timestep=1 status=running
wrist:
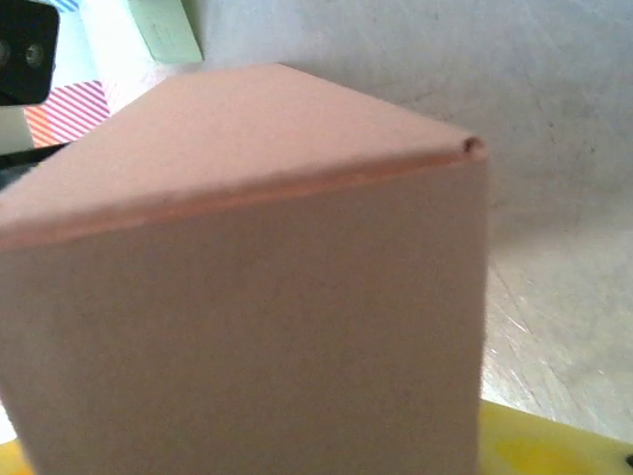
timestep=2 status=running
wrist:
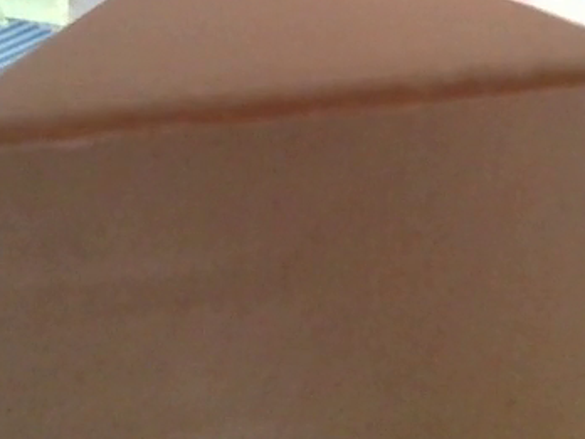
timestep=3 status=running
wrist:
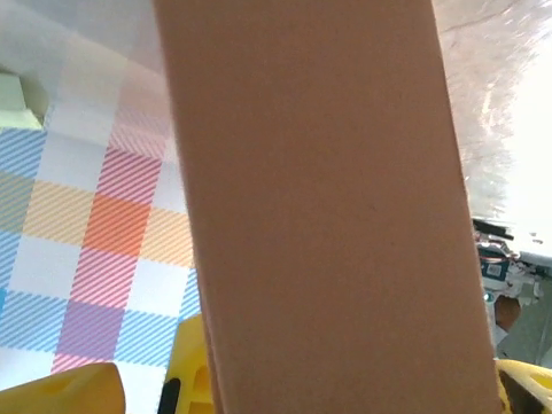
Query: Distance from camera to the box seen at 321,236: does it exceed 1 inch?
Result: yes
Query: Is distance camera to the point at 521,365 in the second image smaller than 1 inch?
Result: no
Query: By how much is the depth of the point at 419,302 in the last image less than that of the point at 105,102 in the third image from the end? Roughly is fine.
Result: 23 inches
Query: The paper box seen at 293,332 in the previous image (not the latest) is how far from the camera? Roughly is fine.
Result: 2 inches
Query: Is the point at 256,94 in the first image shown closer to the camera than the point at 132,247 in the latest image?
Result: yes
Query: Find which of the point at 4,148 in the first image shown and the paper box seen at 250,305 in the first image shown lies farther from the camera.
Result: the point at 4,148 in the first image shown
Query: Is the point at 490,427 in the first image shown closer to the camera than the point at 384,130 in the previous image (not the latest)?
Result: no
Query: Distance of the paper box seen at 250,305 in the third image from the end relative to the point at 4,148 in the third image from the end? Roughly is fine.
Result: 9 inches
